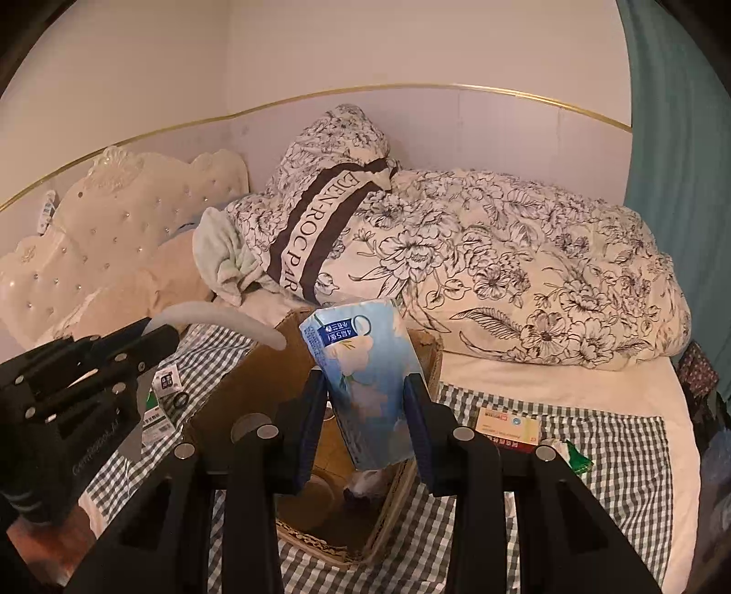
The 3D distance between the point at (322, 517) and the blue tissue pack @ (365, 384) comes to 30.0 cm.
Measured in 3D, the distance from the yellow-red medicine box @ (504, 429) to the point at (457, 357) is 18.9 cm.
From the viewpoint, the point at (457, 357) is farther than the tube @ (218, 321) by approximately 35.2 cm.
